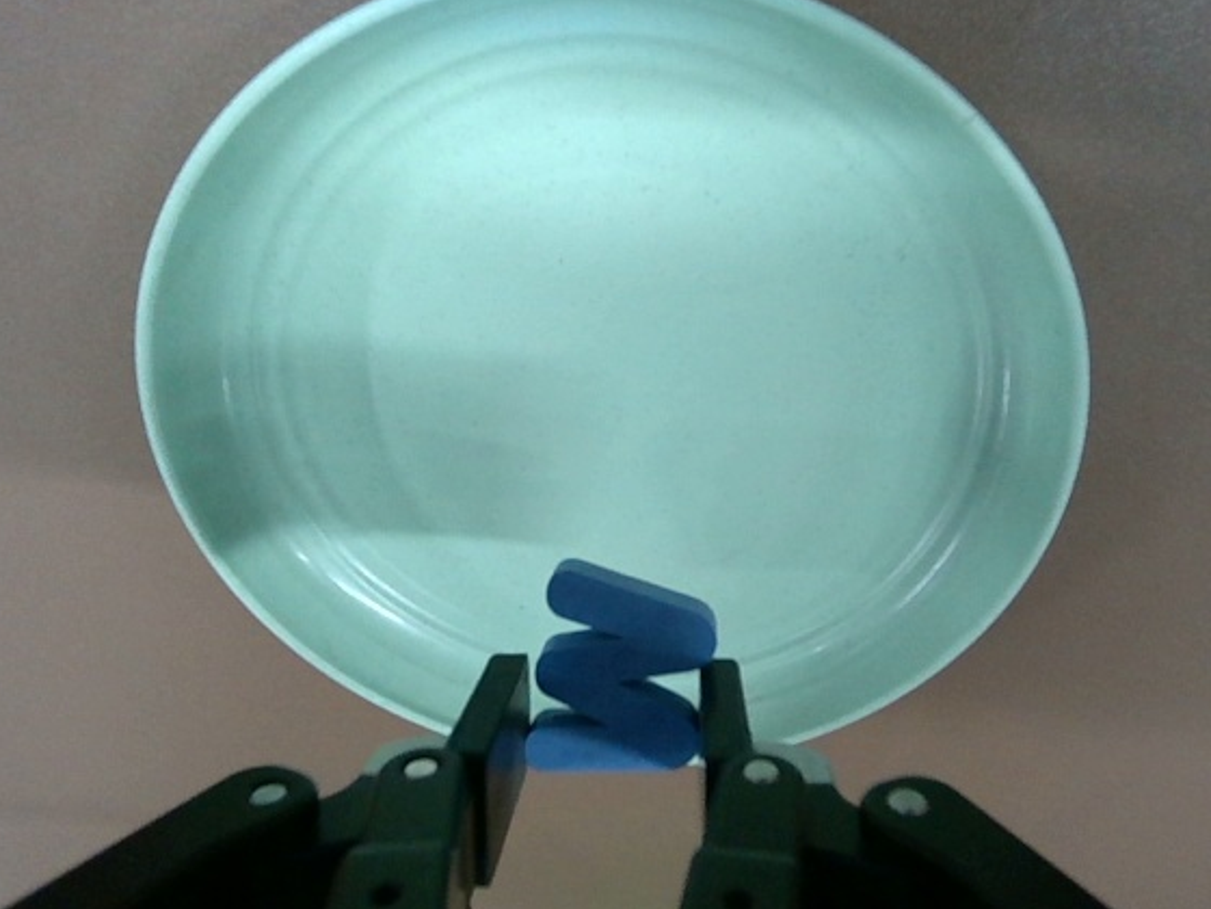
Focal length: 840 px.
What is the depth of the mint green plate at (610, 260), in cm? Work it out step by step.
Real size ≈ 18.8 cm
Edge pixels: (139, 329), (1086, 360)
Apparent size = √((1086 - 139)² + (360 - 329)²) = 948 px
Distance = focal length × real size / apparent size = 840 × 18.8 / 948 = 16.7 cm
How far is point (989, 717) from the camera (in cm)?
26.0
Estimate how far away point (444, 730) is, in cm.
22.4
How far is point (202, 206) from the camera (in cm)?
15.7
